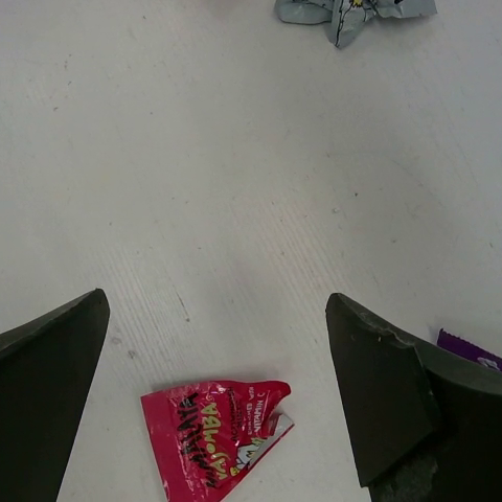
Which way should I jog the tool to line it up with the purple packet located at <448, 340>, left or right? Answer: right
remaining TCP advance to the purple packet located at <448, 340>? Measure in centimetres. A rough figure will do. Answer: 5 cm
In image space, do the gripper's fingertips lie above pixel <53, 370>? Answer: yep
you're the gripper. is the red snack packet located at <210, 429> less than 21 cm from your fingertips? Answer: yep
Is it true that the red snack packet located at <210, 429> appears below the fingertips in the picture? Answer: yep
